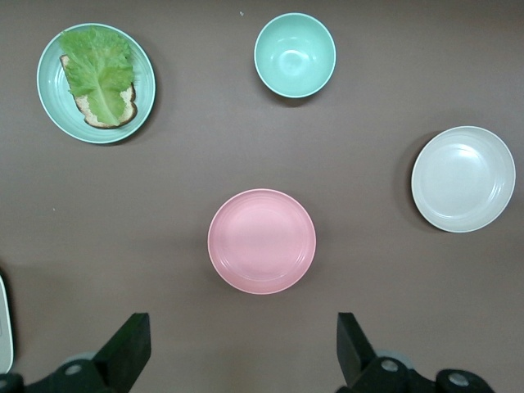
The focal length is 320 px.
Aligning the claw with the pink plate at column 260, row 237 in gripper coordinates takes 0.1 in to the right and 1.9 in down.
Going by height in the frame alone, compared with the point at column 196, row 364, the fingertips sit higher.
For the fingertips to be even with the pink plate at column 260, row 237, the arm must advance 17.1 in.
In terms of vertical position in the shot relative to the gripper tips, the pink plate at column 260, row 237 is further up.
